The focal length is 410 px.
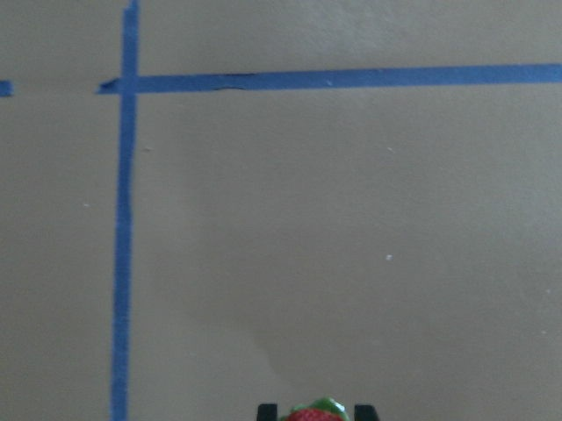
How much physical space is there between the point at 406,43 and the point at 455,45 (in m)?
0.03

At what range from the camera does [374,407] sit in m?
0.20

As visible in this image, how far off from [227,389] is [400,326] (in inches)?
3.77

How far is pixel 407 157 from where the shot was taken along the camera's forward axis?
21.4 centimetres

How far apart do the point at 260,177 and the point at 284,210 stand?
2.2cm

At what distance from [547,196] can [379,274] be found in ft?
0.31

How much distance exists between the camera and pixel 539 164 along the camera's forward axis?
208 millimetres

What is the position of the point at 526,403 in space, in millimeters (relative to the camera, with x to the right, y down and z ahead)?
(121, 96, 200)

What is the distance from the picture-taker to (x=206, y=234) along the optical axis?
220 millimetres

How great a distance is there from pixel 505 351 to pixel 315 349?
0.10m

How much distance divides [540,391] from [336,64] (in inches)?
7.74

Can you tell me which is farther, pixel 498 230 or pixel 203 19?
pixel 203 19

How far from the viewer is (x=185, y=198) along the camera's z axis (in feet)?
0.73

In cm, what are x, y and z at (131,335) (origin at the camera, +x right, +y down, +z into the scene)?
(-8.2, 6.8, 21.9)

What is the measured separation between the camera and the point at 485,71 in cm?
21.3

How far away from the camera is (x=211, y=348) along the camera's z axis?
0.21 meters

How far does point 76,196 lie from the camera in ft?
0.75

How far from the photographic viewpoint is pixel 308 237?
21.5 cm

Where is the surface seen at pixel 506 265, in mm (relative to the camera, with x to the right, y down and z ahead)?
(114, 28, 205)
